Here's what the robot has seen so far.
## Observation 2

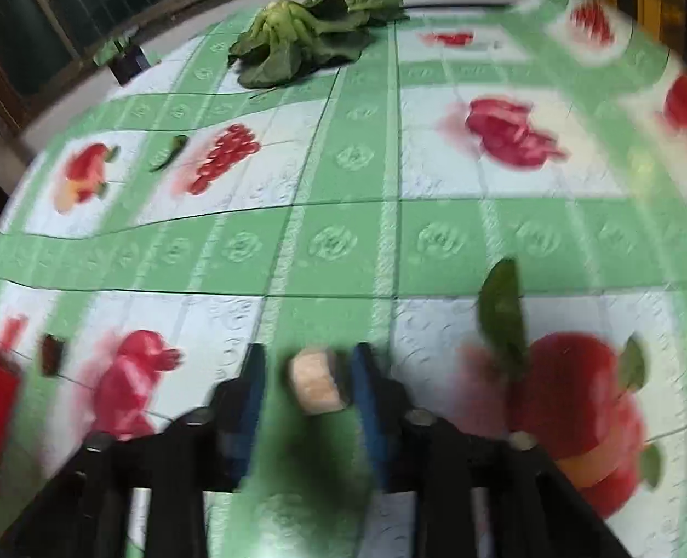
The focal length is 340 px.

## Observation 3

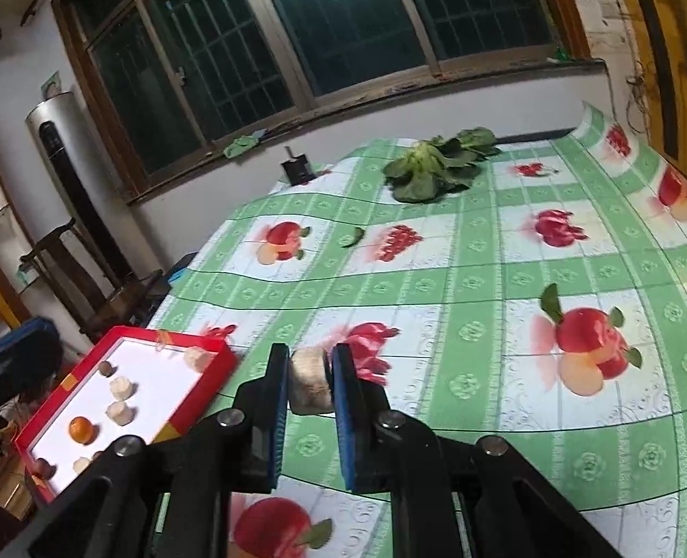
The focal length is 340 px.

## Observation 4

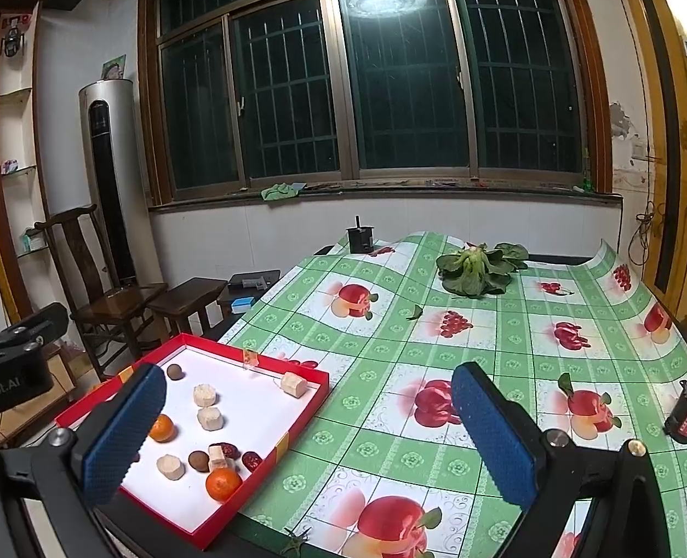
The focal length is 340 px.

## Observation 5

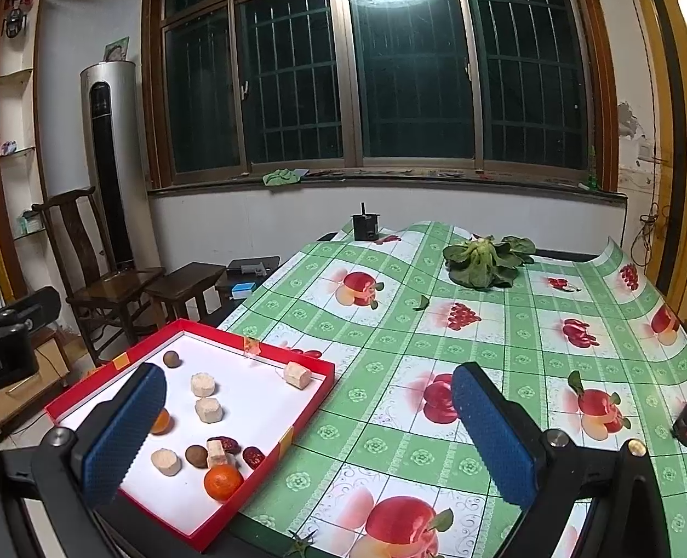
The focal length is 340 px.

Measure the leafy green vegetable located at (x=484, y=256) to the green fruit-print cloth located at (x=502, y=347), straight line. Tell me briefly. Roughly 237mm.
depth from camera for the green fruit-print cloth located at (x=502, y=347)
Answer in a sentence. I'd say 441mm.
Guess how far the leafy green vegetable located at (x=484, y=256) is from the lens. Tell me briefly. Looks like 625mm.
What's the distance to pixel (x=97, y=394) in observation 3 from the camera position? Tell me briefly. Maybe 343mm.
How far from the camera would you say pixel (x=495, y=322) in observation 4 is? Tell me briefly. 538mm or so.
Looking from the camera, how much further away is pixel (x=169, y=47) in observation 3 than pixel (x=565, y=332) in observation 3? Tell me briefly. 1118mm behind.
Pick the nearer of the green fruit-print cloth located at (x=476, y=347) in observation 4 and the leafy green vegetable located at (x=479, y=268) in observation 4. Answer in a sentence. I'd say the green fruit-print cloth.
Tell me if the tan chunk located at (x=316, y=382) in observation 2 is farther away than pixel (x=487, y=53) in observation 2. no
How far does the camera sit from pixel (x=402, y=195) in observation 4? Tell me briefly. Depth: 1509mm.
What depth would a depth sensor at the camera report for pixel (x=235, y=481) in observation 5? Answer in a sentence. It's roughly 227mm from the lens.
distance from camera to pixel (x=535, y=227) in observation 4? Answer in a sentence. The depth is 1358mm.
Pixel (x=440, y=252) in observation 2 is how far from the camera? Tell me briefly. Somewhere near 149mm.
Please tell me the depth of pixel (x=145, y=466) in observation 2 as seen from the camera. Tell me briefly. Roughly 63mm from the viewpoint.
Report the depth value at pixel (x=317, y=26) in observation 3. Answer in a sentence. It's 1247mm away.
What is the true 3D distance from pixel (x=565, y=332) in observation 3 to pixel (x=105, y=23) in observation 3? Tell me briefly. Best guess: 2494mm.
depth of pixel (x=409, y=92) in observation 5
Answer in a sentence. I'd say 1475mm.
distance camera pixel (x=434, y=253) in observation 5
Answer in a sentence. That's 704mm.
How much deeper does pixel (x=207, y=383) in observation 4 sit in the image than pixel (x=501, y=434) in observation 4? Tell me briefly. Roughly 308mm.
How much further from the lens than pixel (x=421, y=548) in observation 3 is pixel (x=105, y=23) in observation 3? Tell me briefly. Around 1180mm, I think.
